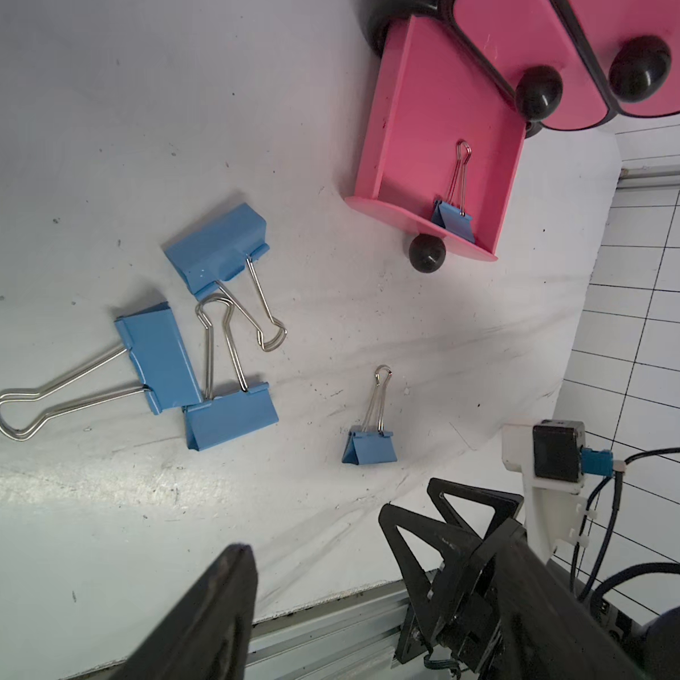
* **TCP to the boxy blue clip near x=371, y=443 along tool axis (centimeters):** 20
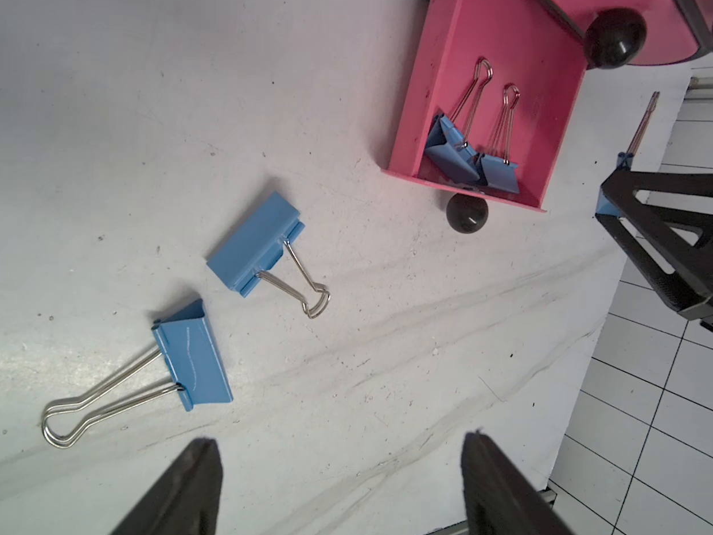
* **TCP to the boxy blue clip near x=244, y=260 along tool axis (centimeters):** 11
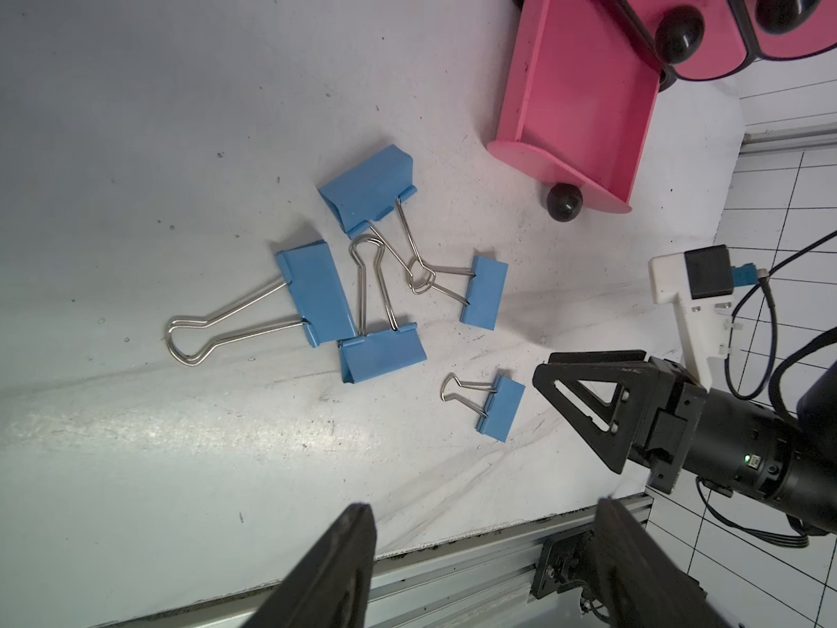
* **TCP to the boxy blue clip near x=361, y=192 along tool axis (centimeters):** 13
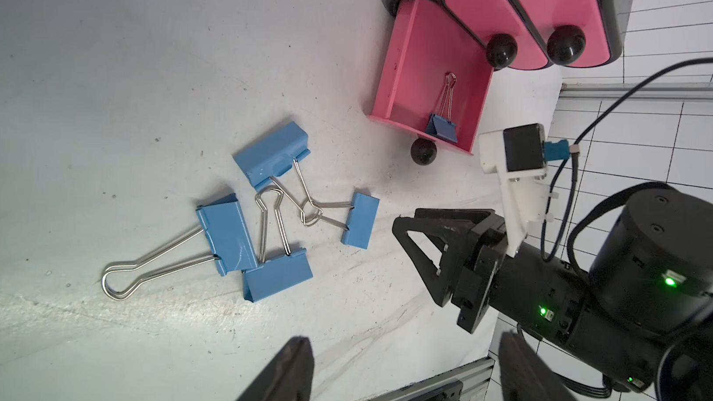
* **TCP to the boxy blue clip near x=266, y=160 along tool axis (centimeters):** 14
